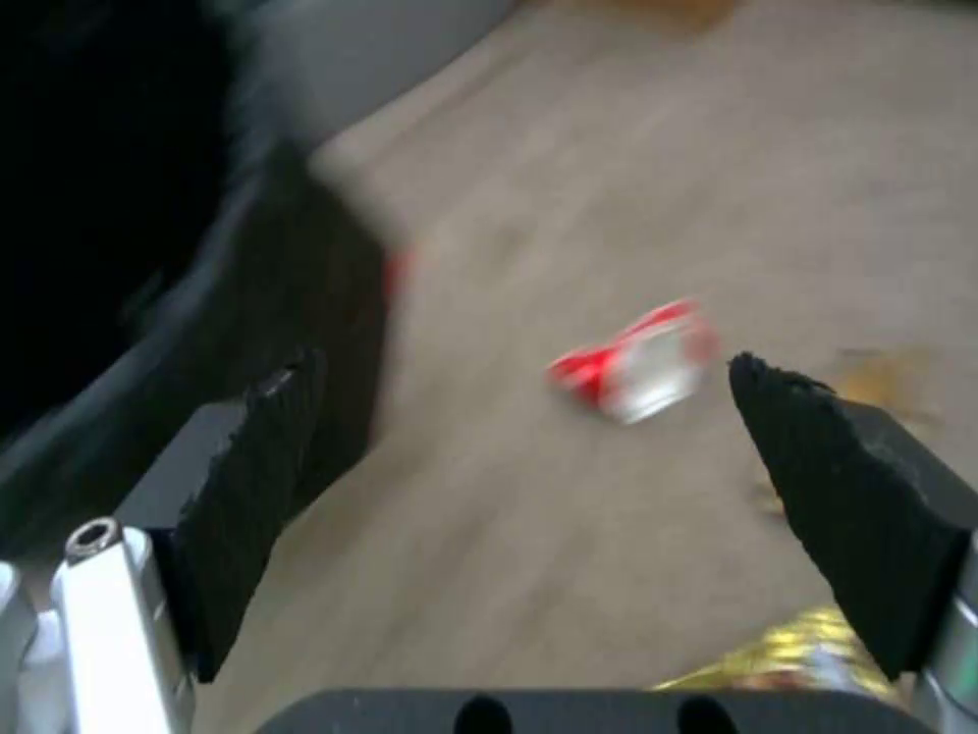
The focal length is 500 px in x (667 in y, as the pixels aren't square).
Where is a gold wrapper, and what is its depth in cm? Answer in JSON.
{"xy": [785, 652], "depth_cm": 38.7}
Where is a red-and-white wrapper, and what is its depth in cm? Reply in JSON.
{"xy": [637, 361], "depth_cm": 52.8}
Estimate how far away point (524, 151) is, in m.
0.814
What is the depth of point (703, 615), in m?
0.419
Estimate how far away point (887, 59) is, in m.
0.860
